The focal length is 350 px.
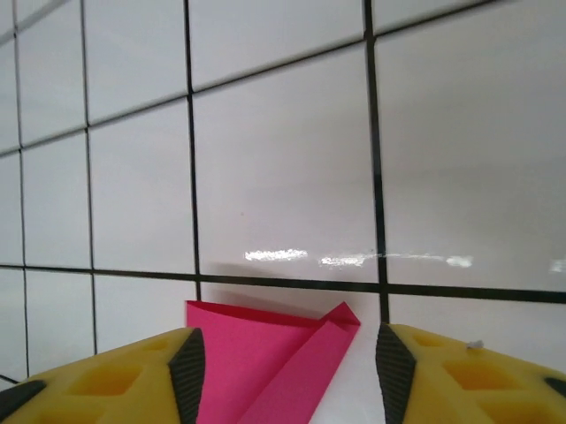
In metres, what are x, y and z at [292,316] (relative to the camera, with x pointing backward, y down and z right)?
(-0.156, 0.045, 0.004)

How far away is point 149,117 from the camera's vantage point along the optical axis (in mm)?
208

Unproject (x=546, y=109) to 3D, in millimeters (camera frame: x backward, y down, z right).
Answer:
(-111, -34, 85)

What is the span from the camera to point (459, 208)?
0.12 metres

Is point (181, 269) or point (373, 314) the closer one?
point (373, 314)

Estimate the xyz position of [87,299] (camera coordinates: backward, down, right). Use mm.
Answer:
(-243, 59, -137)

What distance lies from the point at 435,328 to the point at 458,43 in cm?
10.3

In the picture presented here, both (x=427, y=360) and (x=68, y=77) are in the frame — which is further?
(x=68, y=77)

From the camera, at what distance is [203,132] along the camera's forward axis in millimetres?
185

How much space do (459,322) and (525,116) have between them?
74 millimetres

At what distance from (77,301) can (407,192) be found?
23.8 centimetres

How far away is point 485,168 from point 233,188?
0.11 metres

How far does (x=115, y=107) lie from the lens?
22.5 cm

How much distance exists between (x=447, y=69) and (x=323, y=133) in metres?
0.05

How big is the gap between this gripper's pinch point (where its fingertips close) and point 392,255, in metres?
0.06

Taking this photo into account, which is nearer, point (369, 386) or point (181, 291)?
point (369, 386)

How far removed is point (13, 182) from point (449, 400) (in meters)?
0.36

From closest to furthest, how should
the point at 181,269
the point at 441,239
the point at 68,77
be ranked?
1. the point at 441,239
2. the point at 181,269
3. the point at 68,77

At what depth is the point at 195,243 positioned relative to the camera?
7.46 inches

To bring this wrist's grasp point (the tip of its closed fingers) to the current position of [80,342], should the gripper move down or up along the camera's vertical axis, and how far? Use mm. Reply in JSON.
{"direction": "down", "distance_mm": 57}

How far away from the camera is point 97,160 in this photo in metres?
0.23

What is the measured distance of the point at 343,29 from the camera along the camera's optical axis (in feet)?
0.47

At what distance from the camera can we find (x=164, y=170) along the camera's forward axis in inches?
7.93

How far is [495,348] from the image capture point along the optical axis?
4.67 inches

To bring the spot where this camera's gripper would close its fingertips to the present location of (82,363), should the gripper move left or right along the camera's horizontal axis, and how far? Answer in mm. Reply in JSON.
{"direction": "left", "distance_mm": 43}

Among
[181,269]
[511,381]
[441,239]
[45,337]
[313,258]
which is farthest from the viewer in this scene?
[45,337]

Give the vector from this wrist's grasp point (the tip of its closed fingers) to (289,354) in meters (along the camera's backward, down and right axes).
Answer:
(-0.051, 0.023, 0.001)
